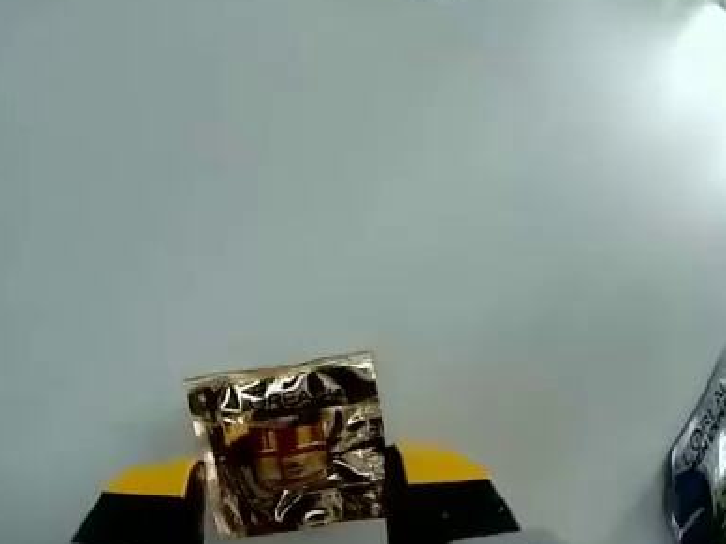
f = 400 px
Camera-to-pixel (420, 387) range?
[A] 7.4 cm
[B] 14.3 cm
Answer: [B]
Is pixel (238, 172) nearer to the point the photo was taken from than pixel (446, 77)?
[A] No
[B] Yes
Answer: [B]
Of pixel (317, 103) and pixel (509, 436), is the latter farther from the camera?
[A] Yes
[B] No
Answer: [B]
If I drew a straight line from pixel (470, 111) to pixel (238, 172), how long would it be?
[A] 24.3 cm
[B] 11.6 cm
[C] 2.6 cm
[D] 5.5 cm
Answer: [B]
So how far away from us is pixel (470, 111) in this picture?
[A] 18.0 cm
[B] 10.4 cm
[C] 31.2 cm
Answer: [A]
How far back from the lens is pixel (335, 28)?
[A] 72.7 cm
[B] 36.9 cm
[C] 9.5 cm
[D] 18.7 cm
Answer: [D]
